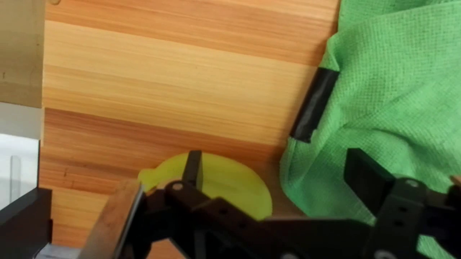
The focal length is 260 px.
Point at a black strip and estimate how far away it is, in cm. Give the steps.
Pixel: (315, 104)
Endpoints: (298, 140), (329, 69)
Span in pixels = sqrt((329 - 298)^2 + (140 - 69)^2) = 77 px
Physical span: about 5.2 cm
Depth = focal length * physical span / span in pixels = 260 * 5.2 / 77 = 17.6 cm
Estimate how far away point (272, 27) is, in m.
0.184
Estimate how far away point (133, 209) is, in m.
0.098
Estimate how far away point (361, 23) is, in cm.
17.1
